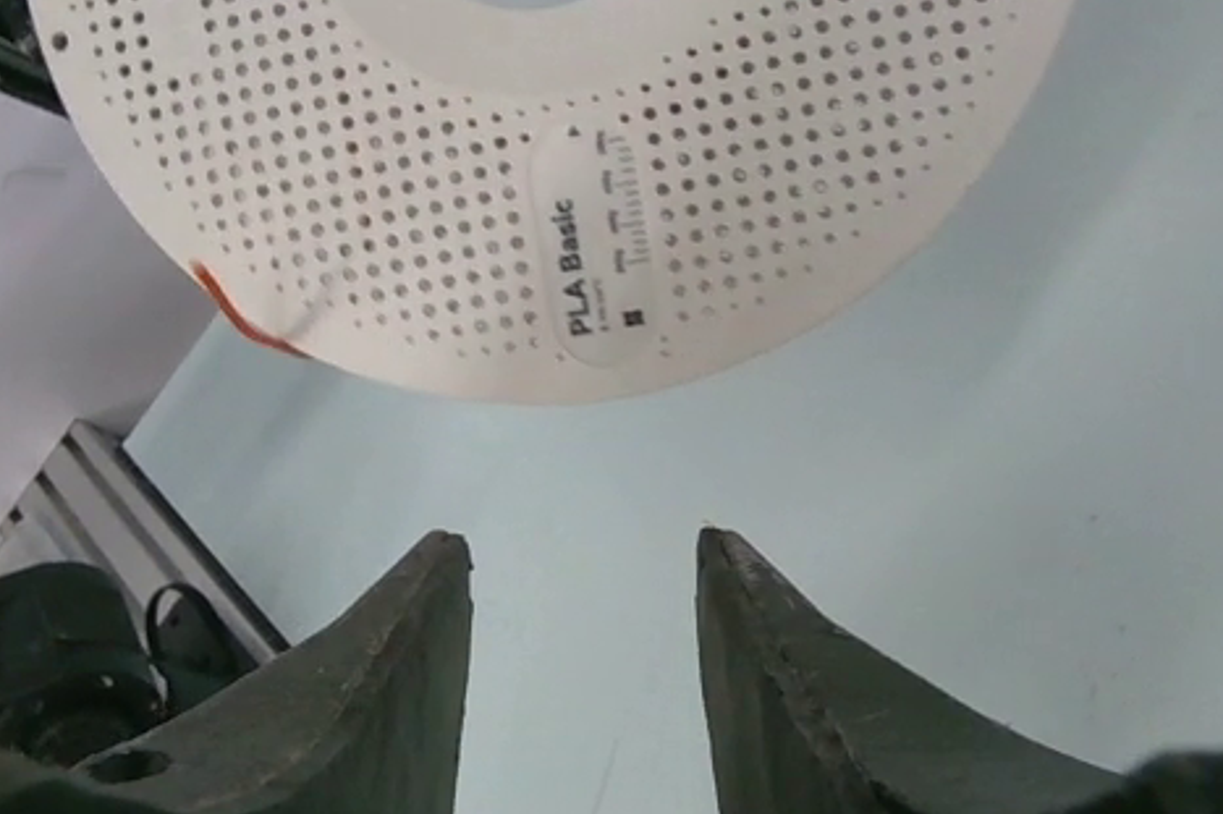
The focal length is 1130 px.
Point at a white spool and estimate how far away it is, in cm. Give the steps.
Position in the image: (517, 205)
Opposite edges: (64, 98), (1027, 98)
Size in the image = 1027 - 64 = 963 px
True size: about 17.7 cm
Distance = focal length * true size / size in the image = 1130 * 17.7 / 963 = 20.8 cm
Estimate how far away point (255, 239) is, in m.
0.21
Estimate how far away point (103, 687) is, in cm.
42.6
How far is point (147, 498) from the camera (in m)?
0.67
